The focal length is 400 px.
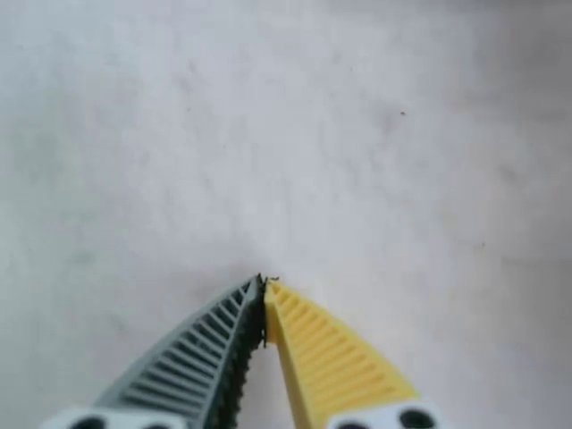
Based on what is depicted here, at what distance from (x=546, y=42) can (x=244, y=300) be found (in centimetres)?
14.8

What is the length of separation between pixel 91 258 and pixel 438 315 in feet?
0.42

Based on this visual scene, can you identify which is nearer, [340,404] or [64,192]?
[340,404]

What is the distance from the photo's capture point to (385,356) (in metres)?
0.14

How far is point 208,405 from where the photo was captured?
0.257 ft

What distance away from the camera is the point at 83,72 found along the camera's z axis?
169 millimetres

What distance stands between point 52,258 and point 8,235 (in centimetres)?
2.1

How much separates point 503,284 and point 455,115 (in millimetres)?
63

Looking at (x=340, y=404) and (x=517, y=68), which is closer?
(x=340, y=404)

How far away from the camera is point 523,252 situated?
0.14m

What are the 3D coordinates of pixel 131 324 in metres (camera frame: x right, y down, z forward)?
(-0.056, 0.040, 0.148)

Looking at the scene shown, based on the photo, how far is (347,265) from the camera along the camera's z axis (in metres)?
0.14

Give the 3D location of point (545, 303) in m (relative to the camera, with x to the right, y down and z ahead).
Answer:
(0.088, 0.030, 0.137)

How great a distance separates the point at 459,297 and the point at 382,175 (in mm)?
50

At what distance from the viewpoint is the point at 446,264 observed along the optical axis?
142mm

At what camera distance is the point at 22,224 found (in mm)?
159

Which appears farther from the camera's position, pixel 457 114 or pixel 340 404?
pixel 457 114

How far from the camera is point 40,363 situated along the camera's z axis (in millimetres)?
148

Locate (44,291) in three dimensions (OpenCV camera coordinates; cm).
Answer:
(-9.1, 2.9, 15.3)

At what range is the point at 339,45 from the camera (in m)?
0.16
